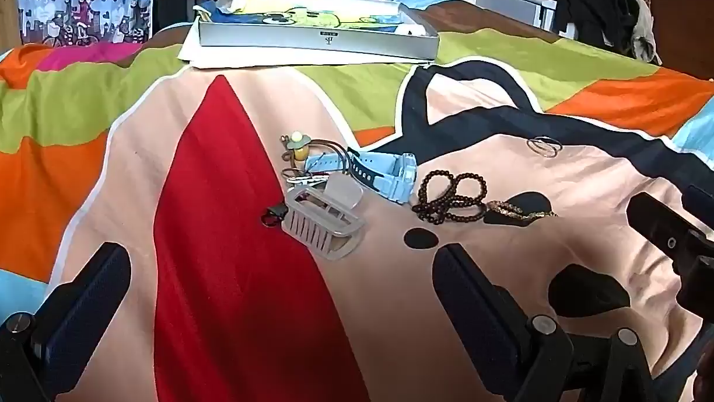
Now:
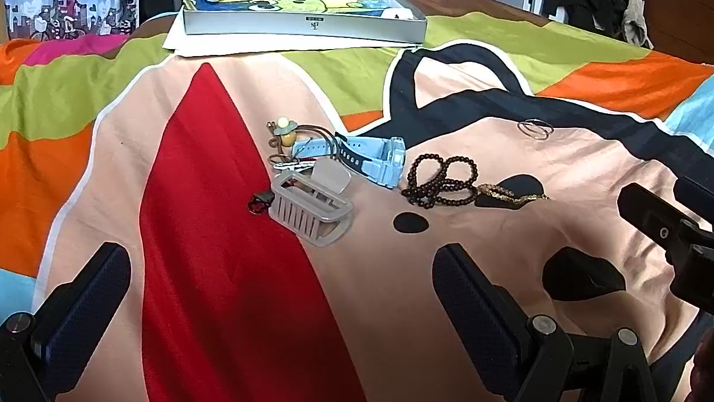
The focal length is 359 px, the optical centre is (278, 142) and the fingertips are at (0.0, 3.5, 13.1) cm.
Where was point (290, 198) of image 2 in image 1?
[303, 212]
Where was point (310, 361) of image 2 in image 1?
[318, 372]
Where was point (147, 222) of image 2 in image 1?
[161, 233]
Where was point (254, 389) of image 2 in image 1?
[262, 398]
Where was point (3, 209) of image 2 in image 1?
[14, 213]
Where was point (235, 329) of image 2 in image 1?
[246, 340]
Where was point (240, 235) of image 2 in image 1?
[252, 247]
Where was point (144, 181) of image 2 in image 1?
[158, 192]
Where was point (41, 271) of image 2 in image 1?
[53, 277]
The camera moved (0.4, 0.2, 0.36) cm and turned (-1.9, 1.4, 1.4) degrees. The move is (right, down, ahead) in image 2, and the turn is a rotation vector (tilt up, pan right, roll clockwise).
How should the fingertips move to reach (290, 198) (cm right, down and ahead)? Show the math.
In image 1: (303, 212)
Lens distortion: small
With the camera's turn undone = (303, 212) rotated by (1.9, -1.4, -1.4) degrees = (296, 199)
Shift in x = 296 - 290 = 6 px, too small to triangulate
Depth ~ 25.1 cm
Right of the camera = (x - centre x) * depth / focal length = (290 - 278) * 25.1 / 359 = 0.8 cm
Down from the camera = (y - centre y) * depth / focal length = (198 - 142) * 25.1 / 359 = 3.9 cm
From the fingertips = (right, down, depth) - fingertips = (0.8, 3.9, 25.1) - (0.0, 3.5, 13.1) = (0.8, 0.4, 12.0) cm
Would closing now pinch that exact spot? no
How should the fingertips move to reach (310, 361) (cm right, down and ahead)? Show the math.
In image 1: (318, 372)
Lens distortion: too large to triangulate
Depth ~ 16.7 cm
Right of the camera ~ 1.7 cm
Down from the camera ~ 11.8 cm
From the fingertips = (right, down, depth) - fingertips = (1.7, 11.8, 16.7) - (0.0, 3.5, 13.1) = (1.7, 8.3, 3.6) cm
Would closing now pinch that exact spot? no
